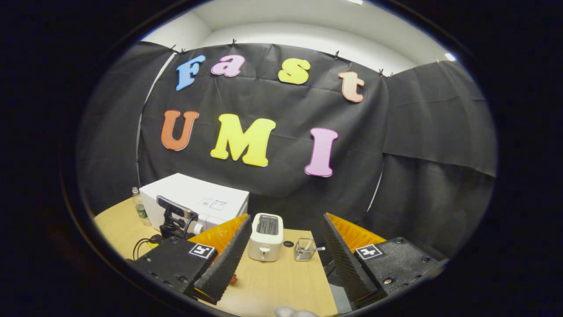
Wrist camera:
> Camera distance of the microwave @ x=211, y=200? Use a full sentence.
Along the camera's viewing axis, the microwave @ x=211, y=200 is 462 millimetres out.
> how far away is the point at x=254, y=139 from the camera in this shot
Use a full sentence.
Along the camera's viewing axis, the point at x=254, y=139 is 795 millimetres out.
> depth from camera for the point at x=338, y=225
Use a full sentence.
The estimated depth of the point at x=338, y=225 from the camera is 117 millimetres.
